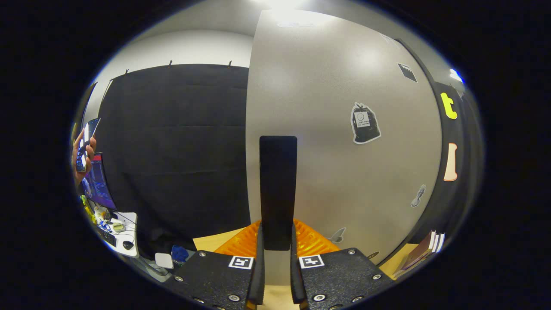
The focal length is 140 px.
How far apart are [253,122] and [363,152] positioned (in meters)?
0.119

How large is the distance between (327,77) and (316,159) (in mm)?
107

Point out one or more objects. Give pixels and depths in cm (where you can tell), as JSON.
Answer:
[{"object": "cluttered desk", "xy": [124, 234]}, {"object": "grey cabinet door", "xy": [344, 172], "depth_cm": 13.3}, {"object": "monitor", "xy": [99, 183]}, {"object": "black vertical handle", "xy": [278, 189], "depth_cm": 11.1}, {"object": "black bag sticker", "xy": [365, 123], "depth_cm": 12.5}]

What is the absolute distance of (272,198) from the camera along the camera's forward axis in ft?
0.368

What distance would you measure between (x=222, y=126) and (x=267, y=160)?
934mm

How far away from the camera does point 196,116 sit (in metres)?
0.783

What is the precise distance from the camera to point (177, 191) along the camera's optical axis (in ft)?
2.427

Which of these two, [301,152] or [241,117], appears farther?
[241,117]

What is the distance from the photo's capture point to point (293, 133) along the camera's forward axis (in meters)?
0.136

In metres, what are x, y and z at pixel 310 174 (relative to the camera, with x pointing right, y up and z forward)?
(0.031, -0.016, 0.138)

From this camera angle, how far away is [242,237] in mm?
100

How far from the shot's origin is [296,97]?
13.1cm

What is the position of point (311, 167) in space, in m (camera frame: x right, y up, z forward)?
(0.032, -0.008, 0.137)

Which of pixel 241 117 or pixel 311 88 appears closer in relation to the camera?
pixel 311 88

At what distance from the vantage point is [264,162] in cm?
10.7

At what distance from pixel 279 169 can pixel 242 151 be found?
0.959 meters

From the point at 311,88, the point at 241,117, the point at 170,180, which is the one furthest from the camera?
the point at 241,117

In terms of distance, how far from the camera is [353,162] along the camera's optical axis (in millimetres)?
131
